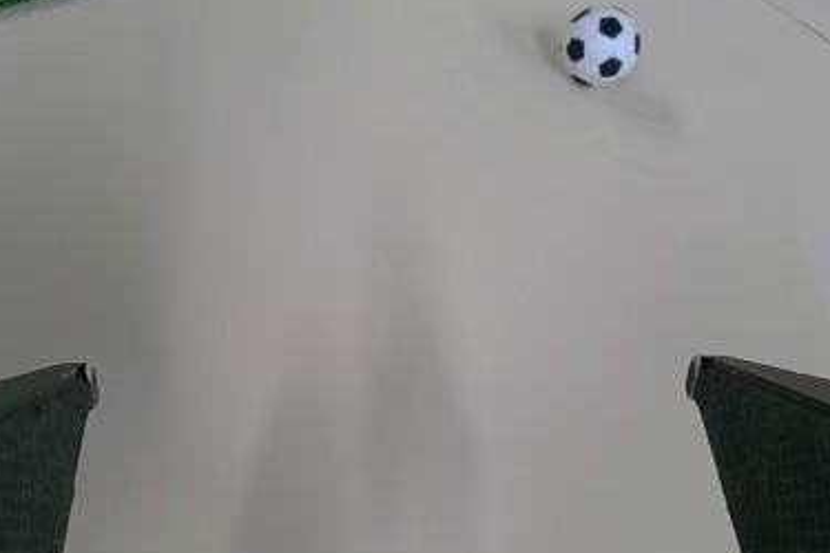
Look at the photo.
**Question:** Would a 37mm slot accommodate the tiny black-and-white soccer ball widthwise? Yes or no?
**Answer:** yes

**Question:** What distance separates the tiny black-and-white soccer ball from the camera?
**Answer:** The depth is 263mm.

